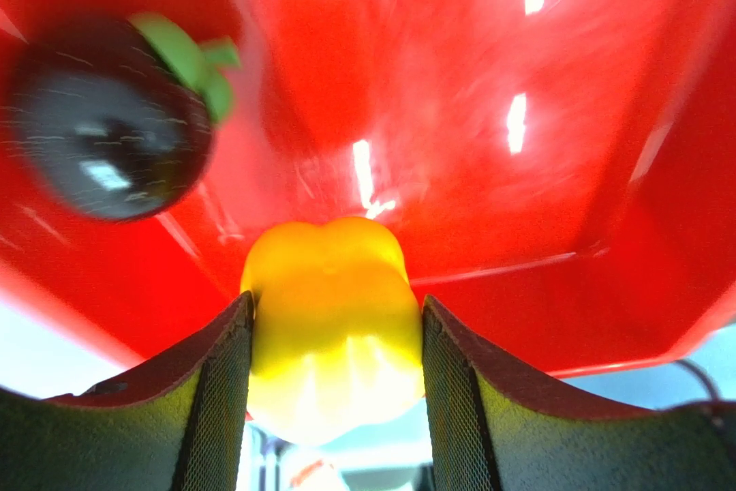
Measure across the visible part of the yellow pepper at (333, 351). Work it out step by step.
True size ~ 6.8 cm
Opposite edges: (326, 223), (338, 436)
Size in the image = sqrt((338 - 326)**2 + (436 - 223)**2) = 213 px
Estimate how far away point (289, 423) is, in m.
0.131
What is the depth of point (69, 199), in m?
0.144
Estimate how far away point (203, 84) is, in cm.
13.8
